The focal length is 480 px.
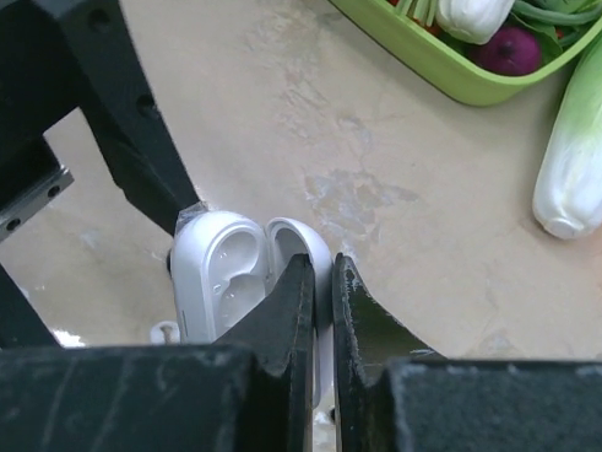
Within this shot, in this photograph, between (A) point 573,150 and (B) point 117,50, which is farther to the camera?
(A) point 573,150

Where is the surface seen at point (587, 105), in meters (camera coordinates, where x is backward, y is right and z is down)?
(-0.462, 0.289, -0.121)

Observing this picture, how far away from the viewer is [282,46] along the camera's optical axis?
54.5cm

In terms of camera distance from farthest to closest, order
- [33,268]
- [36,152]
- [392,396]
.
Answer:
1. [33,268]
2. [36,152]
3. [392,396]

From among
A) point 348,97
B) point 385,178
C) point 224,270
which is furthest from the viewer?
point 348,97

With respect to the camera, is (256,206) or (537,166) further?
(537,166)

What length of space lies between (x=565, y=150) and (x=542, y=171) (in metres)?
0.029

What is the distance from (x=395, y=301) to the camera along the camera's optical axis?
44.6 cm

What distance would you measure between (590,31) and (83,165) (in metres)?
0.534

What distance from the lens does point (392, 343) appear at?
0.264 feet

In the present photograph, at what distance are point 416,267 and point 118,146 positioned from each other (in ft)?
1.123

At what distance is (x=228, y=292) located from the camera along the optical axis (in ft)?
0.471

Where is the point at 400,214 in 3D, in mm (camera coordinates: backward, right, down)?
(-478, 99, -12)

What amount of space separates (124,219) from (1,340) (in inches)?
5.48

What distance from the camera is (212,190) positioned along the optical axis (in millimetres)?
476

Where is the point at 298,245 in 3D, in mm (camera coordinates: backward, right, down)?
(-141, -1, 5)

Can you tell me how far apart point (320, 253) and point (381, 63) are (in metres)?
0.462

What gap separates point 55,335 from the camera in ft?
1.378

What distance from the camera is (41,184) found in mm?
201

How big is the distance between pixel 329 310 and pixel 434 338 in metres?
0.332

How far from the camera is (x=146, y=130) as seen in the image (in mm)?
169

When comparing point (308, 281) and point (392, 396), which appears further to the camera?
point (308, 281)

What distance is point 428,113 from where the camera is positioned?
52.3 centimetres
